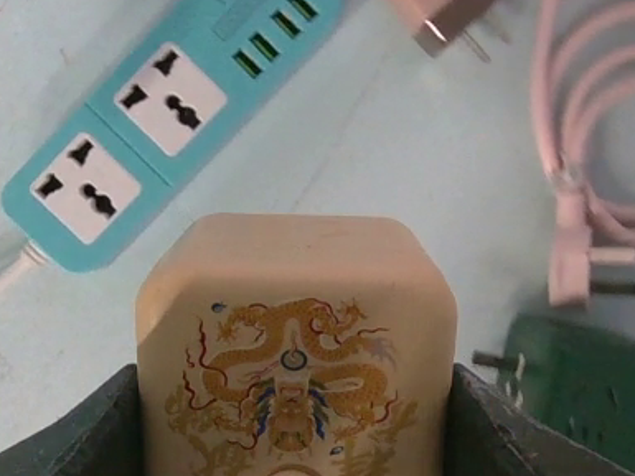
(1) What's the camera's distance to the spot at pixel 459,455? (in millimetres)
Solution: 122
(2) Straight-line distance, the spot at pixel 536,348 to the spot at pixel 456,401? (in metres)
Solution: 0.180
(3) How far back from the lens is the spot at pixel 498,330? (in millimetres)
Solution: 328
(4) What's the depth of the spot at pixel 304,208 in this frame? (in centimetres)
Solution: 32.1
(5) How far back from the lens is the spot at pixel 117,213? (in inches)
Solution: 11.3
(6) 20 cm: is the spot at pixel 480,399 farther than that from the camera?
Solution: no
